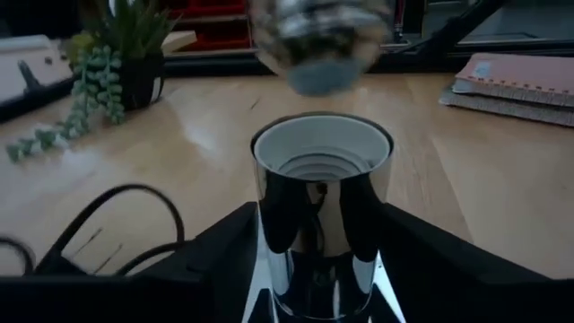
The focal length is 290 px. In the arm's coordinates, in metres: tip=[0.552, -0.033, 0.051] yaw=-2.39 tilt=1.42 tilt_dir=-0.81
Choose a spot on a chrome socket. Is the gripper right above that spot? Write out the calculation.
Chrome socket: at (323, 149)
Going straight down, the gripper lands at: (316, 214)
Gap right in the image ≈ 0.002 m
Gap up in the image ≈ -0.001 m
Image right, in the arm's axes = (cos(yaw), sin(yaw)) = (cos(-2.39), sin(-2.39)) = (-0.731, -0.683)
Image up, in the arm's axes = (-sin(yaw), cos(yaw)) = (0.683, -0.731)
Move = gap right × image right + gap up × image up = 0.002 × (-0.731, -0.683) + (-0.001) × (0.683, -0.731) = (-0.002, -0.001) m
New position = tip + move = (0.552, -0.033) + (-0.002, -0.001) = (0.550, -0.034) m
Length of the move = √((-0.002)² + (-0.001)²) = 0.002 m
Lined up (within 0.02 m)? 0.002 < 0.02, so yes
